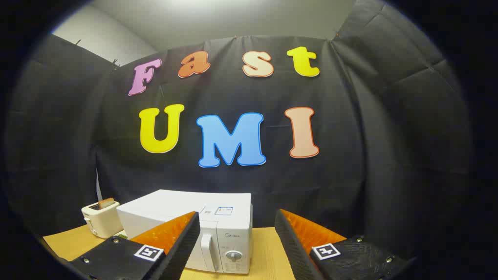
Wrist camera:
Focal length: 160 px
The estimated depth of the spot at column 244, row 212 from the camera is 38 cm.
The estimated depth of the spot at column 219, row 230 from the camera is 29 cm.
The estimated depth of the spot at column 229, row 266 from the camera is 28 cm.
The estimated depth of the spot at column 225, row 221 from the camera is 32 cm.
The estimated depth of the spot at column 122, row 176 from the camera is 77 cm.
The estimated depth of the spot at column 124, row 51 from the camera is 120 cm.
